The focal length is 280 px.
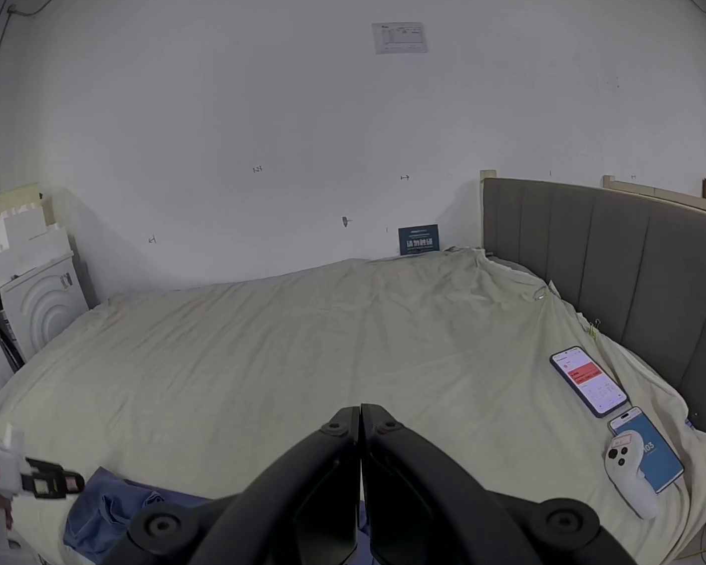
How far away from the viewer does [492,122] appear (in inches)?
39.73

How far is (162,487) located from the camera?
294mm

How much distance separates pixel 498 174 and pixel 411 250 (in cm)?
52.8

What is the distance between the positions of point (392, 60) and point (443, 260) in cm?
85.4

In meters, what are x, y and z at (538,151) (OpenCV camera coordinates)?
(0.852, -0.612, 1.043)

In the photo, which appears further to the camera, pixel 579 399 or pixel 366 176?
pixel 366 176

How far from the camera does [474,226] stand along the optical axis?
3.863ft

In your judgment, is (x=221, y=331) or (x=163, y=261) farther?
(x=163, y=261)

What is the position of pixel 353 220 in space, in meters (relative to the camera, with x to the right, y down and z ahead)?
(0.001, -0.259, 1.175)

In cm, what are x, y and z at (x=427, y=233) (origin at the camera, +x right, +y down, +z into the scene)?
(32.4, -21.4, 119.1)

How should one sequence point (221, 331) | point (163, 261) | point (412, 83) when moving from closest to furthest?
point (221, 331), point (412, 83), point (163, 261)

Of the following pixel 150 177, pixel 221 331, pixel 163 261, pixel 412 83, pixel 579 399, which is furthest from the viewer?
pixel 163 261

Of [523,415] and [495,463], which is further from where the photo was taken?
[523,415]

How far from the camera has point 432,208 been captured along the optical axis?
3.785ft

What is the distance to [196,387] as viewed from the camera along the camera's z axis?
0.520 meters

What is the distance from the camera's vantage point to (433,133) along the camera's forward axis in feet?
3.417

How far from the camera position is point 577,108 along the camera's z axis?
3.084 feet

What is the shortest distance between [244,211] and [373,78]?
2.566 feet

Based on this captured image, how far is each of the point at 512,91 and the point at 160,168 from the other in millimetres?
1653

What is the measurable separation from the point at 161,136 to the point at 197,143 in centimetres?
22.1

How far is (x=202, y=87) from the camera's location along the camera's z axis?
0.949 metres

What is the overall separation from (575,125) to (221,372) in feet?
5.736

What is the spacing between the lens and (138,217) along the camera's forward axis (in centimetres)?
115.1
